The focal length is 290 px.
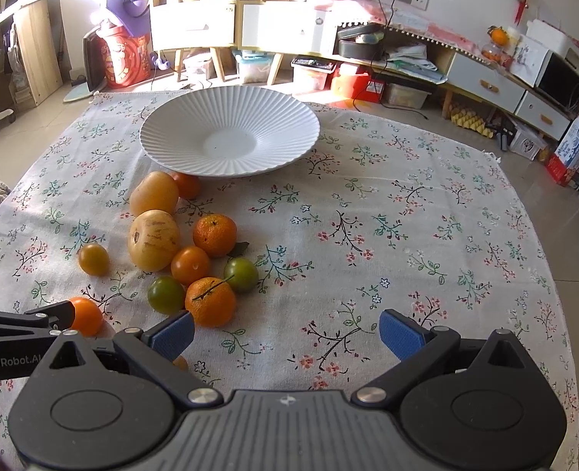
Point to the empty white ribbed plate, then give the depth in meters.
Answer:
[289,123], 0.343 meters

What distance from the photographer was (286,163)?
0.26 m

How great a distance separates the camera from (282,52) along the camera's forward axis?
1.03 meters

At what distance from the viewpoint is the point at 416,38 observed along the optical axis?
95.9 centimetres

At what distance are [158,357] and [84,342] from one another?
26 millimetres

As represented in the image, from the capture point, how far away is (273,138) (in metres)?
0.34

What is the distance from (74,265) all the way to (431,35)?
1.37 metres

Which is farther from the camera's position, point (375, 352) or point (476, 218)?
point (476, 218)

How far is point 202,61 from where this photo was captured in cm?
109.1

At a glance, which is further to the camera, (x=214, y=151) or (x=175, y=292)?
(x=214, y=151)

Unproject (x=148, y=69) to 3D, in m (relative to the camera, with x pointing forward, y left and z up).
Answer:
(1.157, 0.721, 0.864)

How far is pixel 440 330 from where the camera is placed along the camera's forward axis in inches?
3.34

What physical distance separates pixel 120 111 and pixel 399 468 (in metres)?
0.52

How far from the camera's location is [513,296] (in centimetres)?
24.8

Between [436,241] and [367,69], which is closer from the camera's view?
[436,241]

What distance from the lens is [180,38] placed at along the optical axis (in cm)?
94.7

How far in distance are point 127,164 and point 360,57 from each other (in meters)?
1.08

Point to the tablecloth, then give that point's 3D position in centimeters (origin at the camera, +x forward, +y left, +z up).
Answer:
(404, 215), at (30.0, -12.8, 2.3)

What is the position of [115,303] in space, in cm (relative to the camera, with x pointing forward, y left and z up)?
(20.0, 14.4, -5.5)
